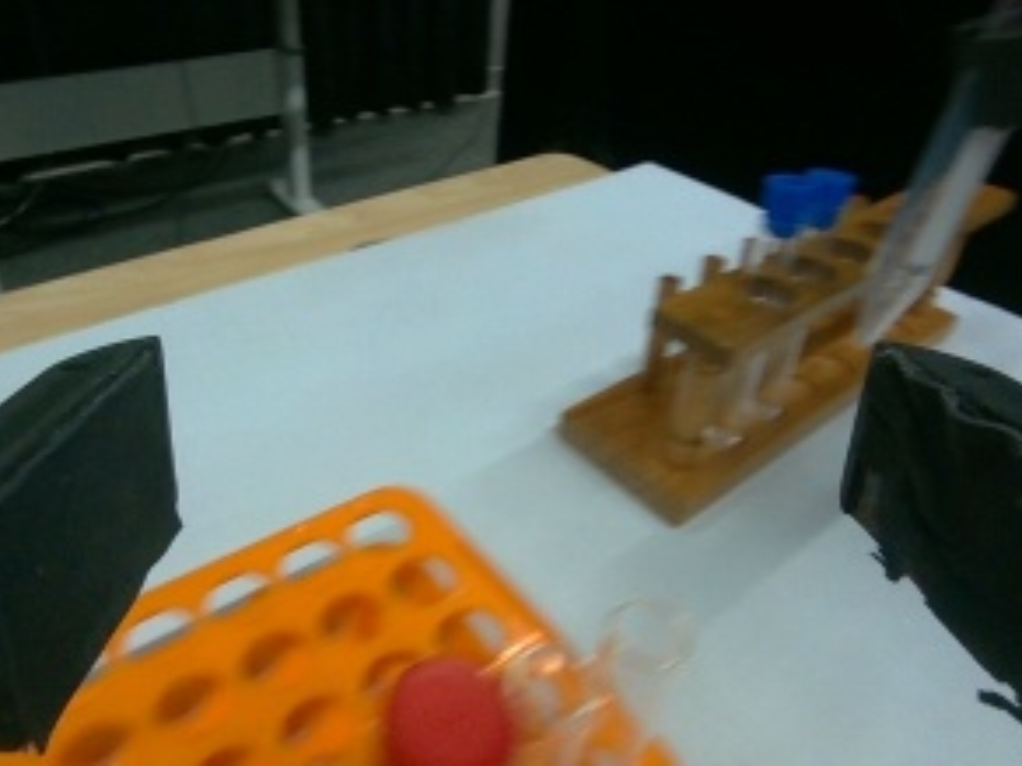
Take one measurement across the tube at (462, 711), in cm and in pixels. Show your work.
True size: about 1.7 cm
Edges: (390, 711), (509, 711)
Apparent size = 509 - 390 = 119 px
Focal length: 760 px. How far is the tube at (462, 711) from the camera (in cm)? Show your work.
Distance from the camera = focal length * true size / apparent size = 760 * 1.7 / 119 = 10.9 cm
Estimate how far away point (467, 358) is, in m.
0.388
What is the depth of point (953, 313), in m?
0.420
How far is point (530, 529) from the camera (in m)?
0.295
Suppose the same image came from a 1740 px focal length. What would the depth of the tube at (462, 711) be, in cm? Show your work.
Distance from the camera = focal length * true size / apparent size = 1740 * 1.7 / 119 = 24.9 cm
